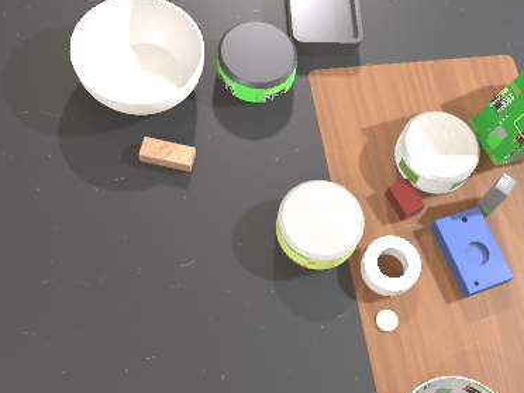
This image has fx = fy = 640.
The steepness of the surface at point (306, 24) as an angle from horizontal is 0°.
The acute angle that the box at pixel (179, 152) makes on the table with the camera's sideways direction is 12°.
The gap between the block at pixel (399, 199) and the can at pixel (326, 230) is 0.04m.
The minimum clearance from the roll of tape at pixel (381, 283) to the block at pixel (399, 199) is 0.03m.
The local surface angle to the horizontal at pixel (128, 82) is 0°.
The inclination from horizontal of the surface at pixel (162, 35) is 45°.
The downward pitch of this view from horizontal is 65°.
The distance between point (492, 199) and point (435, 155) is 0.07m.
